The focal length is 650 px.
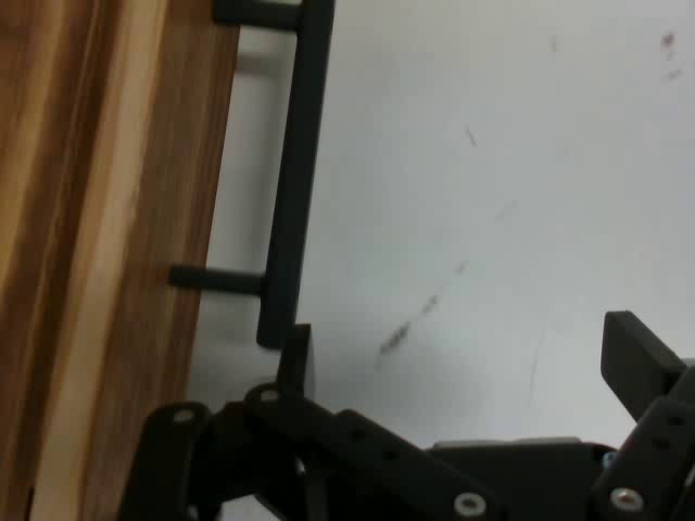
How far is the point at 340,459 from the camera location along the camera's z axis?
0.109 meters

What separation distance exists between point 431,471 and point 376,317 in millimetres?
224

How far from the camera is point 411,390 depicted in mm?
317

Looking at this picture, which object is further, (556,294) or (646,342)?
(556,294)

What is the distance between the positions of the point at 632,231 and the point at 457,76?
12.0 centimetres

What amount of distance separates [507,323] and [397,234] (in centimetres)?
7.0

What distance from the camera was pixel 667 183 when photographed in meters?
0.336

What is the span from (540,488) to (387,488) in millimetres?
25

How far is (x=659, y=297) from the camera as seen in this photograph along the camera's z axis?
322 mm

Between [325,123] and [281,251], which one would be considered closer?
[281,251]

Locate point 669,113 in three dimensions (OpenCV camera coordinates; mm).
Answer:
(166, -76, 344)

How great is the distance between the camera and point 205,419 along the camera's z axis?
0.127 meters

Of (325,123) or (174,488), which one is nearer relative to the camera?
(174,488)

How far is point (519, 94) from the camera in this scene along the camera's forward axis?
0.346m

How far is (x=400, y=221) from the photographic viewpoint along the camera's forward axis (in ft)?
1.098

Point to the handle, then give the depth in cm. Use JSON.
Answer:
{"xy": [294, 186], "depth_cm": 27.4}

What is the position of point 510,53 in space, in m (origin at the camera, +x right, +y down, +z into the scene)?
(0.086, -0.109, 0.351)

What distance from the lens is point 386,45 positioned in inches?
13.90
